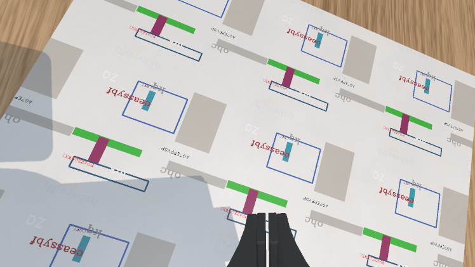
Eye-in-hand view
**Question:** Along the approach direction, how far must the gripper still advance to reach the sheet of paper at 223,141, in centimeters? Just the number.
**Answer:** 6.5

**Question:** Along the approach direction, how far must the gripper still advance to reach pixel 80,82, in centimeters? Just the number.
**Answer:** 6.3

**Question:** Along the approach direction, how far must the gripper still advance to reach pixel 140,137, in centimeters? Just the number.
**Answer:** 5.7

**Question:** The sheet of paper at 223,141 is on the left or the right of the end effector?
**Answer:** left

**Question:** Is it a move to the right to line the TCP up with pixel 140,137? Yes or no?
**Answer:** No

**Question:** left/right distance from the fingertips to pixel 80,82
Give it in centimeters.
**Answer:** 7.8 to the left

